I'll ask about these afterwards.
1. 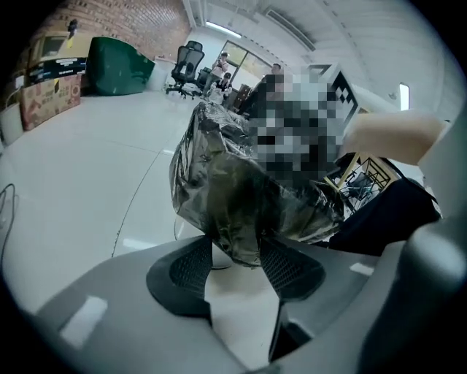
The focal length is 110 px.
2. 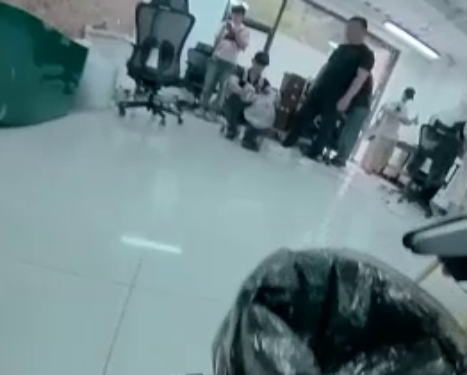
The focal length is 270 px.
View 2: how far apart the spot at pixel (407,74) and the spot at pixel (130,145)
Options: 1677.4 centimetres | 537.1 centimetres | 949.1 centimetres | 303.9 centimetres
537.1 centimetres
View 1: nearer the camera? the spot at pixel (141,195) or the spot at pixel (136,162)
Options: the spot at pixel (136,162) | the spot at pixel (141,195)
the spot at pixel (141,195)
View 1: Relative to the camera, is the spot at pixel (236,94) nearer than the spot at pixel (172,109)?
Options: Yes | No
No
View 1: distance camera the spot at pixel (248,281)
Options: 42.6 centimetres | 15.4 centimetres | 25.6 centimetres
25.6 centimetres
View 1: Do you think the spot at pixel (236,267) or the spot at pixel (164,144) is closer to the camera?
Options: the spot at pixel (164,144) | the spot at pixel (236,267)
the spot at pixel (236,267)
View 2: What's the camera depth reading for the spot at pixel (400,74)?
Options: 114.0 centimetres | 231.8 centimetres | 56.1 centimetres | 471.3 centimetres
471.3 centimetres
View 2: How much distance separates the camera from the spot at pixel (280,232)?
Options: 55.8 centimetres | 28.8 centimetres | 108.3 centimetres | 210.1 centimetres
108.3 centimetres
